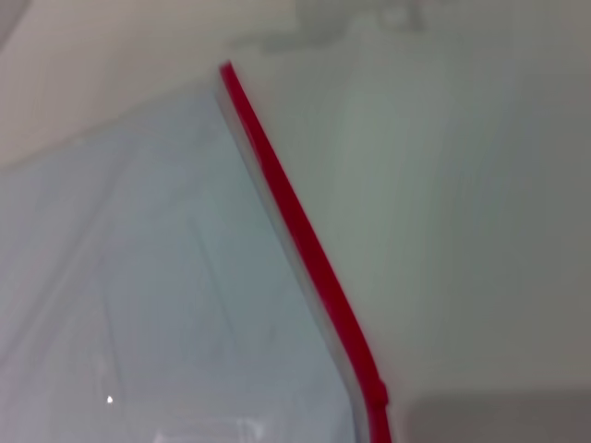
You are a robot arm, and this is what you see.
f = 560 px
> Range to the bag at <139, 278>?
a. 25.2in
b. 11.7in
b. 11.7in
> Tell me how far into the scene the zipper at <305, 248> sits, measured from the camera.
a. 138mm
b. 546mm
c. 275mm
c. 275mm
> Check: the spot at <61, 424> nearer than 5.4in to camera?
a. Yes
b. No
b. No
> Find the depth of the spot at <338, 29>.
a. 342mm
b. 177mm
a. 342mm
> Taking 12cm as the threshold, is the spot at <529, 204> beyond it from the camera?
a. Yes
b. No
a. Yes
